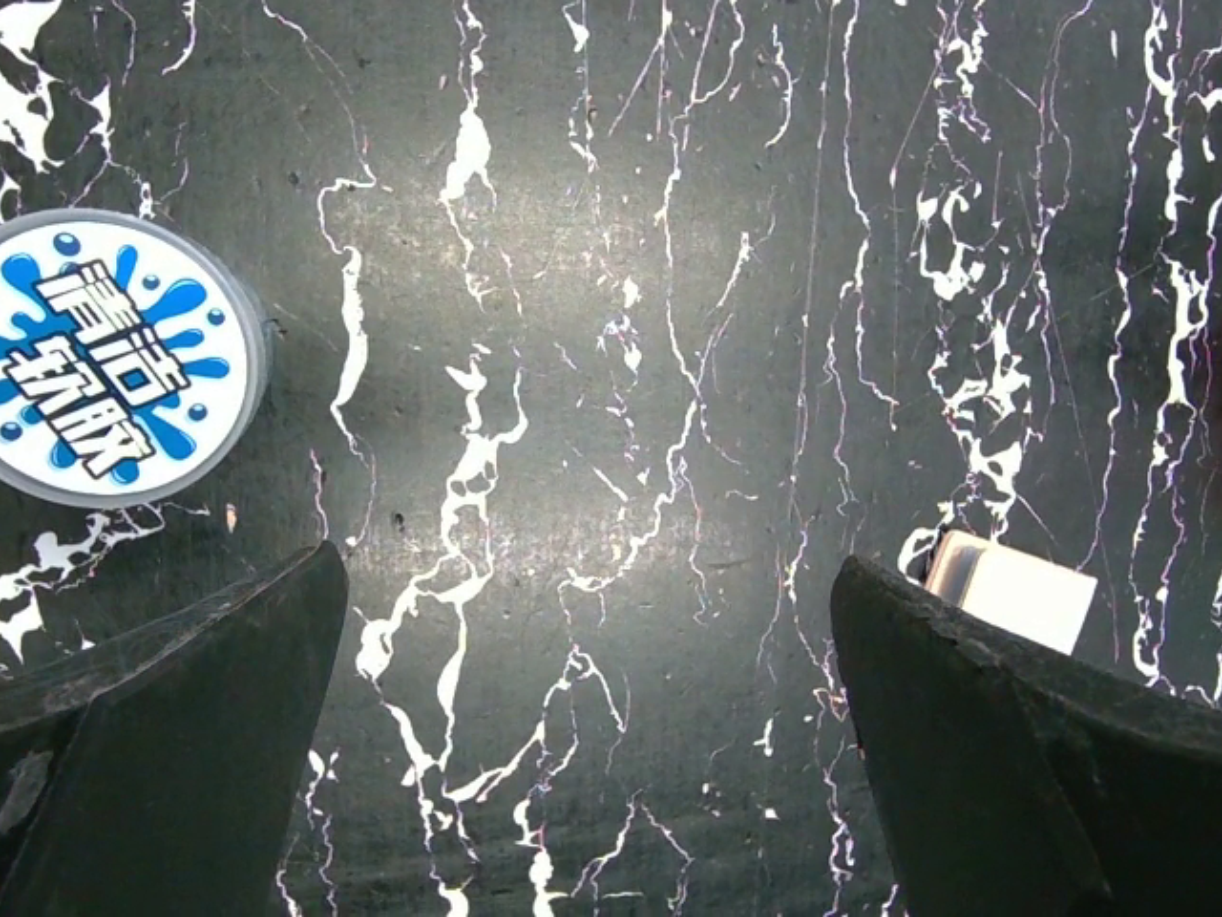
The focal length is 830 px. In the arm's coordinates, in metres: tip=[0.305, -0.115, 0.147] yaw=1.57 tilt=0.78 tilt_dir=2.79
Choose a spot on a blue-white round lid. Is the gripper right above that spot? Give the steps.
Blue-white round lid: at (94, 354)
Going straight down, the gripper lands at: (456, 458)
Offset right in the picture ≈ -0.089 m
Offset up in the picture ≈ 0.037 m
Picture right, in the arm's axes = (cos(yaw), sin(yaw)) = (cos(1.57), sin(1.57)) = (0.001, 1.000)
Picture up, in the arm's axes = (-sin(yaw), cos(yaw)) = (-1.000, 0.001)
Move = offset right * picture right + offset up * picture up = -0.089 * (0.001, 1.000) + 0.037 * (-1.000, 0.001) = (-0.037, -0.089) m
Goal = tip + move = (0.305, -0.115) + (-0.037, -0.089) = (0.268, -0.204) m
Length of the move = sqrt((-0.037)^2 + (-0.089)^2) = 0.096 m
Lined up (within 0.02 m)? 0.096 >= 0.02, so no
